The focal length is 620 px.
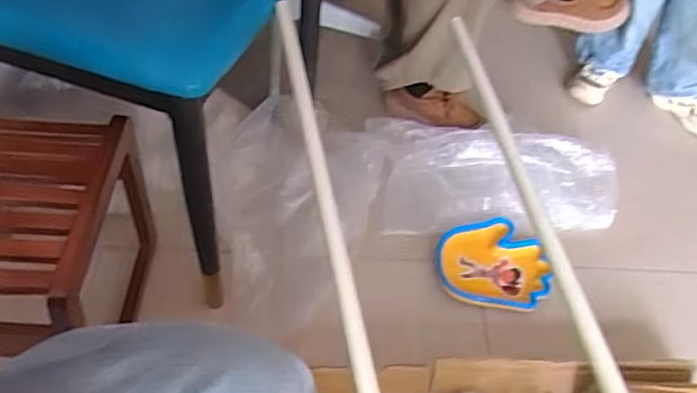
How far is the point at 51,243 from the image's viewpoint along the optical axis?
0.621 metres

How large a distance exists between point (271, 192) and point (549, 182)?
0.493 m

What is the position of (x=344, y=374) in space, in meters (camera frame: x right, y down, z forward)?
(-0.005, 0.229, 0.800)

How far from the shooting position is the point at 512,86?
1.405 metres

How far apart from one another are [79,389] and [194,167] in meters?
0.379

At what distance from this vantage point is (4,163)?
68.0 cm

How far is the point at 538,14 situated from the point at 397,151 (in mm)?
386

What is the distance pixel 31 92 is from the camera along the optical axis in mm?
957

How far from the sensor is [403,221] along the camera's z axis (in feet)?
3.445

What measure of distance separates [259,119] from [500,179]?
432 mm

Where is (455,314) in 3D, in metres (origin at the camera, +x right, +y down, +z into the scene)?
(0.165, 0.182, 0.961)

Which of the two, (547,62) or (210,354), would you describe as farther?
(547,62)

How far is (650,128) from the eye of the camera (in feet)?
4.547

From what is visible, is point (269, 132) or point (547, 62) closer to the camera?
point (269, 132)

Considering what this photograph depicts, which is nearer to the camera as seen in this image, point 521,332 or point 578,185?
point 521,332

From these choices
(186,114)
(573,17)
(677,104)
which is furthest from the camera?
(677,104)

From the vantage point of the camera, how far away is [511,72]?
1379mm

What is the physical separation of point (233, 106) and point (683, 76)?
89.3 cm

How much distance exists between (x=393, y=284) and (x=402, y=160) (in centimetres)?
23.9

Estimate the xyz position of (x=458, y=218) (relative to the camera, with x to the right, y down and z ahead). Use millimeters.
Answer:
(189, 38, 1067)

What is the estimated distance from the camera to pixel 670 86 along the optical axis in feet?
4.168

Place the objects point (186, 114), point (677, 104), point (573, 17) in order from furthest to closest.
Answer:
point (677, 104) → point (573, 17) → point (186, 114)

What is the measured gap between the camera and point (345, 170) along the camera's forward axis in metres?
1.063
